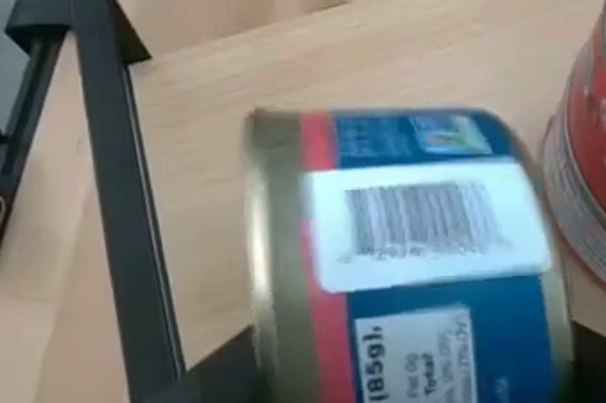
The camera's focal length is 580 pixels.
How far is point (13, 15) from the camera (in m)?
0.38
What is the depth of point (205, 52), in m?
0.18
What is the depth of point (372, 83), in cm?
17.8
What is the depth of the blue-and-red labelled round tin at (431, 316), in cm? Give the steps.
Real span: about 4.2 cm
Edges: (256, 331), (563, 305)
Span in the image = sqrt((563 - 256)^2 + (331 - 305)^2) = 308 px
Depth = focal length * real span / span in the image = 580 * 4.2 / 308 = 7.9 cm
